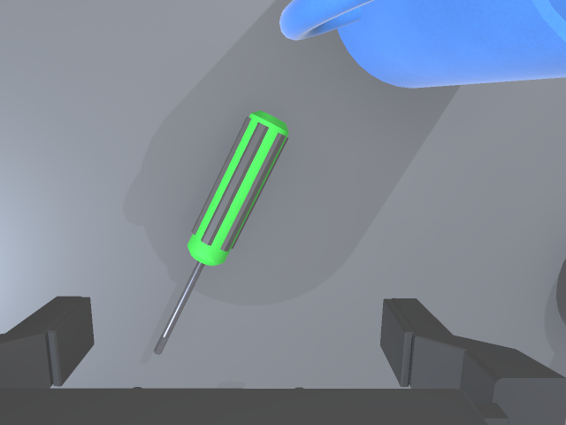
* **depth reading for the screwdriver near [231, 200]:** 18.1 cm.
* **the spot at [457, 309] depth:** 24.2 cm.
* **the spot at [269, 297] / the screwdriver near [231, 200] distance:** 6.4 cm.
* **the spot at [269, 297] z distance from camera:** 21.8 cm.
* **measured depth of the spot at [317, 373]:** 23.5 cm.
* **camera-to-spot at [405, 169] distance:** 21.4 cm.
